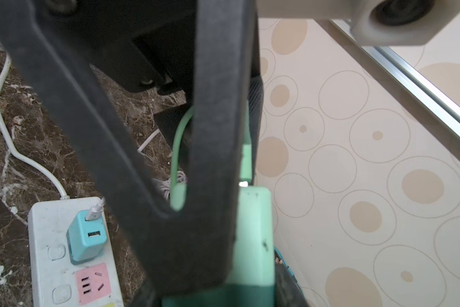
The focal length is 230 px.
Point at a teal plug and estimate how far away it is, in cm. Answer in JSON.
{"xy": [86, 232], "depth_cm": 24.5}
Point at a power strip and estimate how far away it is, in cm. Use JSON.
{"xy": [77, 293], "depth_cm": 24.7}
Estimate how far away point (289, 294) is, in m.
0.07
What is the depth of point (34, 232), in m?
0.26
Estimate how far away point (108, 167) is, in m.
0.05
